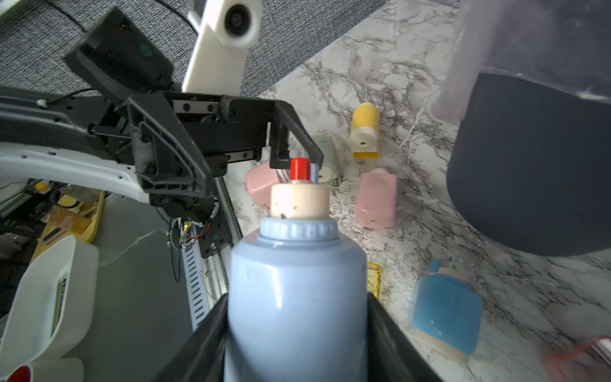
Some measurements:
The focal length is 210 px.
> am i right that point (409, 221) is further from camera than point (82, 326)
no
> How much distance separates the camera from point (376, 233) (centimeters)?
Point (376, 233) sits about 35.6 centimeters away.
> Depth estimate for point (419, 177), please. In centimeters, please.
I'd estimate 37.5 centimeters.
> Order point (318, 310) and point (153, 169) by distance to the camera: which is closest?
point (318, 310)
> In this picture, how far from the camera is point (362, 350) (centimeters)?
7.9 centimeters or so.
